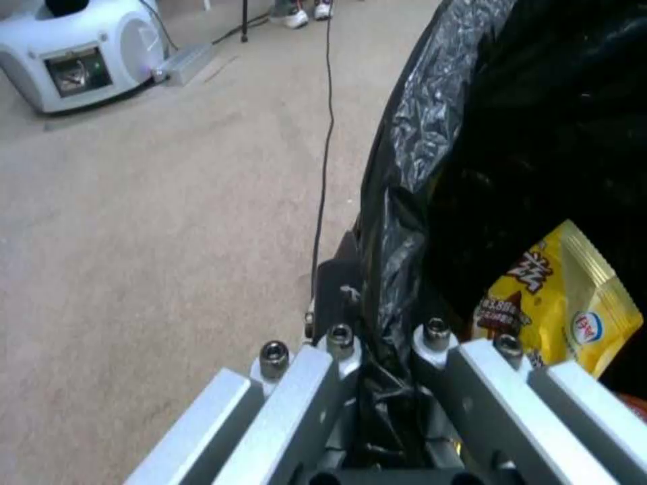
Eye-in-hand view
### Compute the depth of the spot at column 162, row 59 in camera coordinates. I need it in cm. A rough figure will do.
121 cm

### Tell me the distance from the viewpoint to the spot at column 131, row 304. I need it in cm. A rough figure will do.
56 cm

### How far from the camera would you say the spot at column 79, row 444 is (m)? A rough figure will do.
0.42 m

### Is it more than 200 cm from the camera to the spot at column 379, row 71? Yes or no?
no

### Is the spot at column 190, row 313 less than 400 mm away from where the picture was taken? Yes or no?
no

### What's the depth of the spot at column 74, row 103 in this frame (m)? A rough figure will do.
1.07 m

